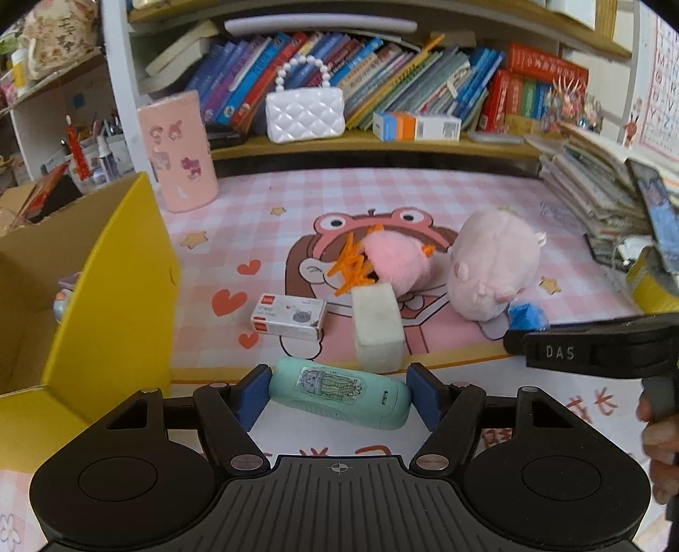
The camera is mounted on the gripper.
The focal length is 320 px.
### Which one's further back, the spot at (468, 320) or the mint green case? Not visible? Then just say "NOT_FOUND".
spot at (468, 320)

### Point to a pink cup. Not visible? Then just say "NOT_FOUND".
(178, 153)

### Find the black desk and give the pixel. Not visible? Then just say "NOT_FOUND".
NOT_FOUND

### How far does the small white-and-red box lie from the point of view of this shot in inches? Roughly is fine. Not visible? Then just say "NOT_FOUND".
9

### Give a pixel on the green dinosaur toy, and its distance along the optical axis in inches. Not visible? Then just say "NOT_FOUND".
NOT_FOUND

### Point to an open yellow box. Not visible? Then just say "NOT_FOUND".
(115, 297)

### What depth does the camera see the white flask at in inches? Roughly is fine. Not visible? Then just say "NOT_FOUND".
NOT_FOUND

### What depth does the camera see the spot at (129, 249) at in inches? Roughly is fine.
7

